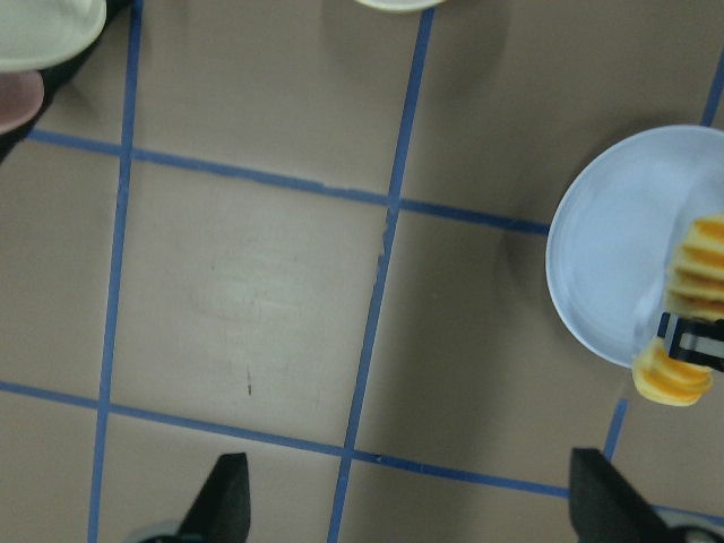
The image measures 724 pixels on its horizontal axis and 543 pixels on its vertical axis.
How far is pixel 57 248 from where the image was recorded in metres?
0.481

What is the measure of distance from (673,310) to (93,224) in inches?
19.95

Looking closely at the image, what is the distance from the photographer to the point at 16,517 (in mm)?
535

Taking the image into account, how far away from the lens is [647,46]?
426mm

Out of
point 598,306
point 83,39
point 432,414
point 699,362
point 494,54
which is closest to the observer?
point 699,362

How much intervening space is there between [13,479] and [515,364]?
20.12 inches

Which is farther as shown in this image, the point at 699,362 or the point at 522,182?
the point at 522,182

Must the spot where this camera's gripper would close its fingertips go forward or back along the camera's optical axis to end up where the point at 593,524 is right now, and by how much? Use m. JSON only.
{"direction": "back", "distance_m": 0.030}

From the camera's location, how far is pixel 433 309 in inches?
18.74

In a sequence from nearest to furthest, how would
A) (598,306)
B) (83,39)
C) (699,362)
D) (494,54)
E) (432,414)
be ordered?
(699,362) → (83,39) → (494,54) → (598,306) → (432,414)

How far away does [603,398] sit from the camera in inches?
19.09

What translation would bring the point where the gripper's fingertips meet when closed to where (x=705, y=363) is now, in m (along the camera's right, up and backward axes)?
(0.221, -0.004, -0.199)

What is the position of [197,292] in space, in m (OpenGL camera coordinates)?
(-0.154, -0.017, -0.483)

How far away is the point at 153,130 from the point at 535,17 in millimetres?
335

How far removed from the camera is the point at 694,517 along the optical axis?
50.3 cm

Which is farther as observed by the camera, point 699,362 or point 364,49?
point 364,49

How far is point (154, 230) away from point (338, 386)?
0.221 m

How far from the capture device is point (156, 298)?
19.12 inches

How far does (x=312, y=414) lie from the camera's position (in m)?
0.500

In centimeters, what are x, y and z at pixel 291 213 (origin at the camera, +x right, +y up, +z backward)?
(-6.5, 5.4, -46.5)

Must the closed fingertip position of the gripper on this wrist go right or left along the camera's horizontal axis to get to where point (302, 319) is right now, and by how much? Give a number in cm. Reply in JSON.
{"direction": "left", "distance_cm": 7.0}

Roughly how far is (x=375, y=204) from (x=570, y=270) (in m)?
0.181

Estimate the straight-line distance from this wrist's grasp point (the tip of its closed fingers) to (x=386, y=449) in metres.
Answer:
0.361

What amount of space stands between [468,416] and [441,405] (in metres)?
0.028

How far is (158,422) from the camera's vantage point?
509 mm

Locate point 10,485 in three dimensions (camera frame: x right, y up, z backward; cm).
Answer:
(-35.9, -21.5, -52.9)
